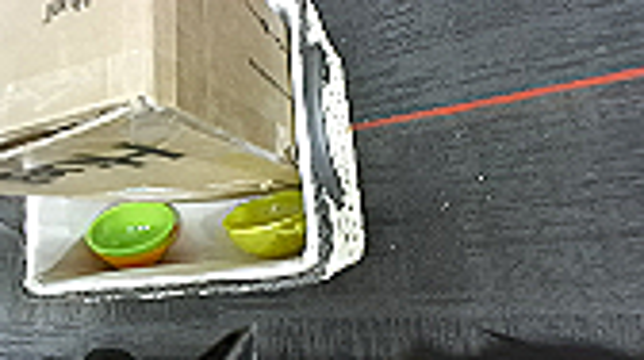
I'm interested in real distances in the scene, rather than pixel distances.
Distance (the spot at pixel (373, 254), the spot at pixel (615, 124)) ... 304 mm
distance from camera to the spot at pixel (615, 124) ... 363 mm
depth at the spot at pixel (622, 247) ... 346 mm
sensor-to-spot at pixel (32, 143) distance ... 178 mm
